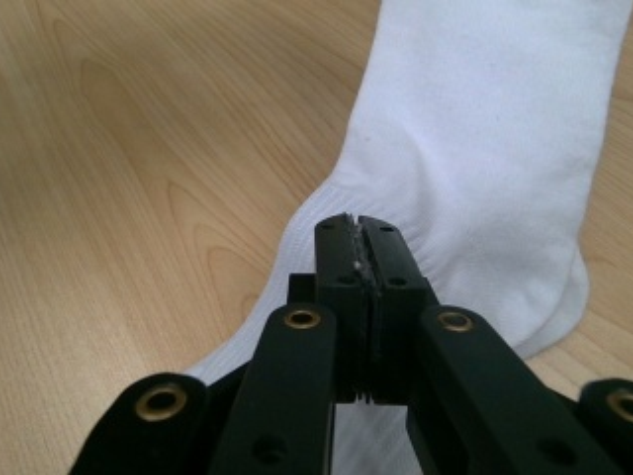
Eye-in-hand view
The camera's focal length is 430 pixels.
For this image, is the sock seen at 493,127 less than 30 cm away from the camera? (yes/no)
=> Yes
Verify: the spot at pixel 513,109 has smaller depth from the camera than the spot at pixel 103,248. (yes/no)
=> Yes
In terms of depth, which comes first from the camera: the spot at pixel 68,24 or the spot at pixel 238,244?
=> spot at pixel 238,244
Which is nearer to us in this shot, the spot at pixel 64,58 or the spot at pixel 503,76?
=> spot at pixel 503,76
